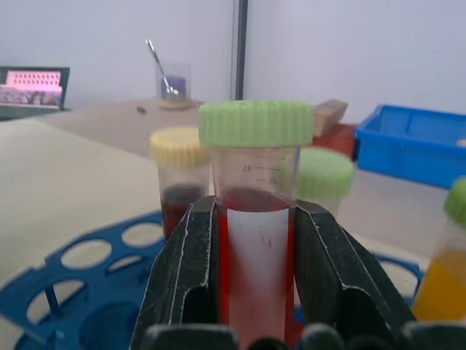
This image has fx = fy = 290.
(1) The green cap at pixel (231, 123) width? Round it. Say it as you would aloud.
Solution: One centimetre
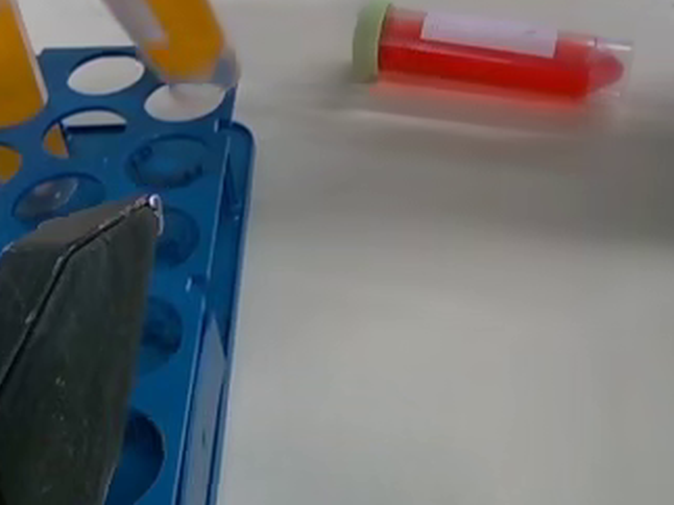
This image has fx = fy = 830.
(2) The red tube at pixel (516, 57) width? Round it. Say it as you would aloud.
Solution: Three centimetres
